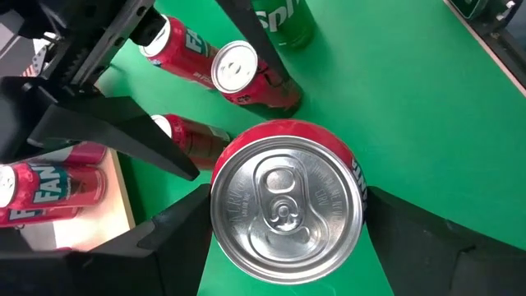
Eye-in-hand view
the green felt distance from viewpoint = 303 millimetres
lateral correction for the red can seen at (x=39, y=187) = left
fingertip approach distance the red can seen at (x=39, y=187) = 221 millimetres
sideways and up-down gripper shift to the green felt = 157 millimetres to the right, 13 millimetres up
